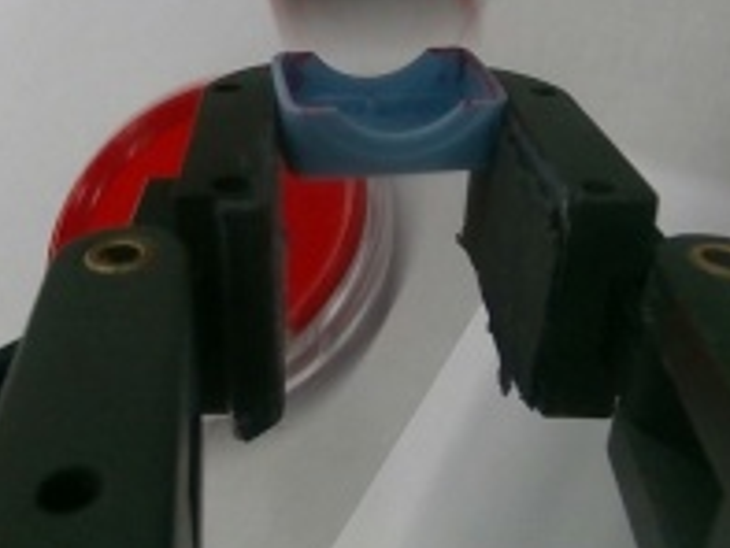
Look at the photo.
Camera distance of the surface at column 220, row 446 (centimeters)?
16.3
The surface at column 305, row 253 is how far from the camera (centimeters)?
16.1
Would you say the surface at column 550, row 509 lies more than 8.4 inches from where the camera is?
no
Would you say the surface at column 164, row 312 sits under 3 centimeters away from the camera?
no
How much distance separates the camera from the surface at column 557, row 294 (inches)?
3.4
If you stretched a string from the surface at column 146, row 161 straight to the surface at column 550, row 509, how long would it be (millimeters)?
117
